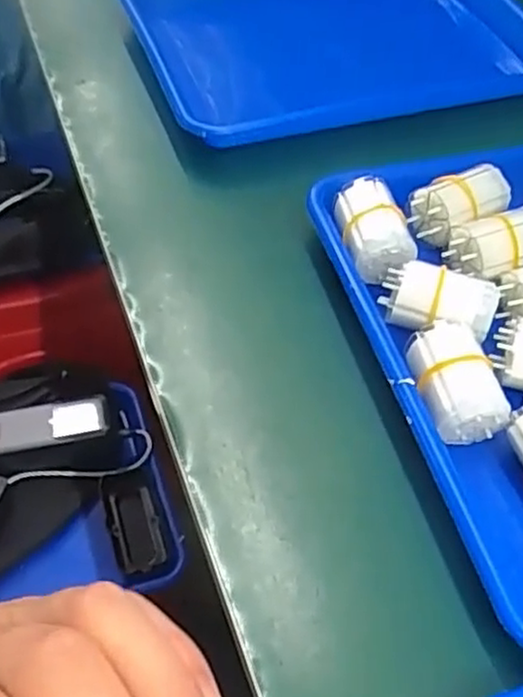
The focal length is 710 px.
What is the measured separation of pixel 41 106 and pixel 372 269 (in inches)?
30.11

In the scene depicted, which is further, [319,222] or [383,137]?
[383,137]

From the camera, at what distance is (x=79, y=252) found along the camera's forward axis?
79.6 cm

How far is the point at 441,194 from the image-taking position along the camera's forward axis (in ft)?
1.497

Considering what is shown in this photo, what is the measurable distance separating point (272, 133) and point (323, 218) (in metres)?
0.116

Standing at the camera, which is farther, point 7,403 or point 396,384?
point 7,403

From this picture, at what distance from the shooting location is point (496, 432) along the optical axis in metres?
0.372

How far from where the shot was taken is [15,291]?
2.647ft

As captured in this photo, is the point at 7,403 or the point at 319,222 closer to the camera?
the point at 319,222

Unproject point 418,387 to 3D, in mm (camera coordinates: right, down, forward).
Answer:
(84, 21, 376)

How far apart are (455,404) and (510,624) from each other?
0.354 ft

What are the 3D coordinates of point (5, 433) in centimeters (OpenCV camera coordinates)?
(-25.6, 8.6, 71.4)

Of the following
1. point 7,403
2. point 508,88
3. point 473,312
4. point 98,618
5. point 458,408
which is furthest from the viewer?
point 7,403

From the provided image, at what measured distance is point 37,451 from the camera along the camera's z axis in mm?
711

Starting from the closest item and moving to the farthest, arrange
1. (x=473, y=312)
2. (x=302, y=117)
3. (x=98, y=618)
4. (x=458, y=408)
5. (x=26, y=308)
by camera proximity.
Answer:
(x=98, y=618), (x=458, y=408), (x=473, y=312), (x=302, y=117), (x=26, y=308)

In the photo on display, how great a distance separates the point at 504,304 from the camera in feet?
1.386

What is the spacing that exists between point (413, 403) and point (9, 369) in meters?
0.623

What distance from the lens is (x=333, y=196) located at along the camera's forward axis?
0.474m

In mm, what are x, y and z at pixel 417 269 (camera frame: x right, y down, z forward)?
(90, -45, 413)

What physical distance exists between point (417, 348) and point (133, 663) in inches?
10.39

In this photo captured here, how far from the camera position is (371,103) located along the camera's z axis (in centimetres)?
57.1

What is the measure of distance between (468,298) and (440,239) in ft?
0.240

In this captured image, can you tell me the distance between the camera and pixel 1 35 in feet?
3.207
